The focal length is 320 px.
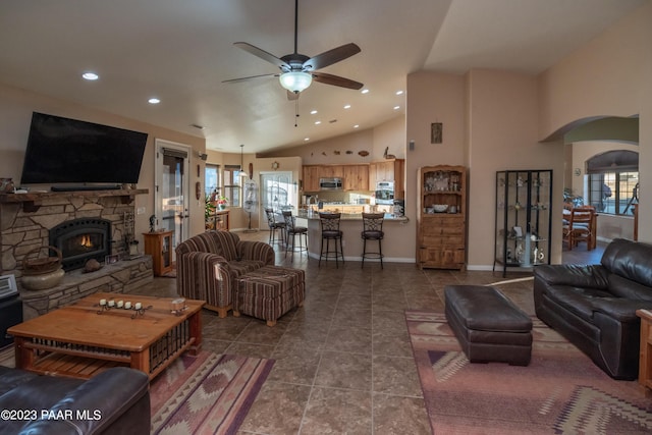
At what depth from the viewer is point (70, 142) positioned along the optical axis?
12.5 feet

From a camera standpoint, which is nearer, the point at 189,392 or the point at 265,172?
the point at 189,392

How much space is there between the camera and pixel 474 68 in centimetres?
552

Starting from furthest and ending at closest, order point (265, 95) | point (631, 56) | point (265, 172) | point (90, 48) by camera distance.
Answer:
point (265, 172)
point (265, 95)
point (631, 56)
point (90, 48)

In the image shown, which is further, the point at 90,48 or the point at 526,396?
the point at 90,48

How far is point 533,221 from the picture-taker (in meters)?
5.54

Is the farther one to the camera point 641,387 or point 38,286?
point 38,286

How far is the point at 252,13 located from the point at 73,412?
3.10m

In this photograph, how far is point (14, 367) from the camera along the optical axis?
2564 mm

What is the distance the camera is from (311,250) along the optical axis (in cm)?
672

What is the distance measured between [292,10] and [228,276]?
8.99 feet

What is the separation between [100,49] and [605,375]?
5.03 metres

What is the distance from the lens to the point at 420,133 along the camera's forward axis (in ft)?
19.7

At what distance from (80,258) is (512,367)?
511 cm

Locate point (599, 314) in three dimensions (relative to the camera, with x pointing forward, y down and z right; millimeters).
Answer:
(2531, 755, 2134)

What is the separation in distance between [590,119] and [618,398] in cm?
369

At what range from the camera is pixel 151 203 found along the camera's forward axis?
18.3 feet

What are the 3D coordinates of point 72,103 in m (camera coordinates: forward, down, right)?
(4.02, -1.42, -3.14)

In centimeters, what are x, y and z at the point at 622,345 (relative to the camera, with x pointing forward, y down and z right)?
(235, 93, 215)

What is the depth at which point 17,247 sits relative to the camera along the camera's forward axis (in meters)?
3.51

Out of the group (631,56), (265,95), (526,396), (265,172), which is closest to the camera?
(526,396)

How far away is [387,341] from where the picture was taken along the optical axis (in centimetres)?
306

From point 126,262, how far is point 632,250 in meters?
6.01
